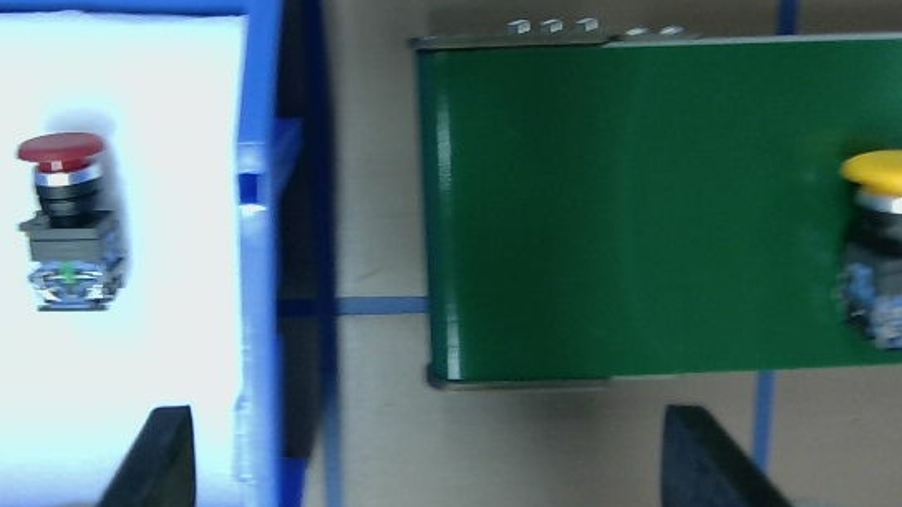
Does the yellow button at (877,168) sit on the left-hand side of the gripper in this picture? Return a boolean. false
Is the red button at (67,151) on the gripper's right or left side? left
camera to the red button at (67,151) distance pls
Measure in inches. 14.3
How far is the yellow button at (877,168) displaced vertically from the end effector's aim, in the end effector frame? Measure in inches. up by 1.1
Quick check: fingertips to the yellow button at (877,168), along the approach axis, how far? Measure in inches. 6.9
